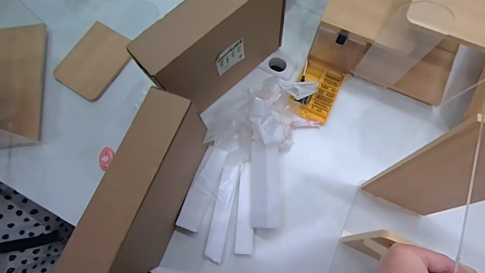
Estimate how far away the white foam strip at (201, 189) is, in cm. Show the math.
Edge pixels: (221, 149), (187, 230)
Physical span ≈ 21.4 cm
Span in pixels = √((221 − 187)² + (230 − 149)²) = 88 px
Focal length ≈ 280 px
Distance = focal length × physical span ÷ span in pixels = 280 × 21.4 ÷ 88 = 68.1 cm
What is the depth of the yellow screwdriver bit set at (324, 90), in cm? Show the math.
Edge pixels: (326, 65), (303, 118)
Physical span ≈ 15.0 cm
Span in pixels = √((326 − 303)² + (118 − 65)²) = 58 px
Distance = focal length × physical span ÷ span in pixels = 280 × 15.0 ÷ 58 = 72.4 cm
